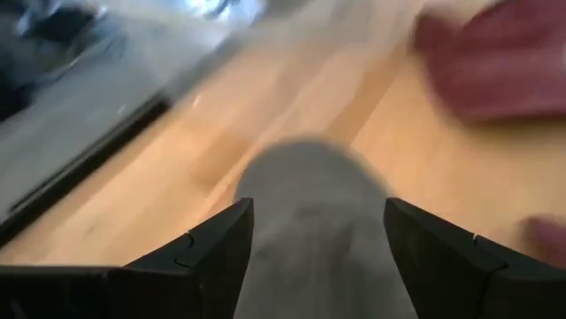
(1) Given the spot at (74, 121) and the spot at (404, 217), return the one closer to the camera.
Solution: That's the spot at (404, 217).
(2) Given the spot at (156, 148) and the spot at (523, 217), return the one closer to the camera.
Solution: That's the spot at (523, 217).
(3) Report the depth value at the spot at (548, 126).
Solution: That's 268 mm.
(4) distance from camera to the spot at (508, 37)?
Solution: Somewhere near 280 mm.
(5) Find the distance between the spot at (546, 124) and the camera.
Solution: Maybe 270 mm.
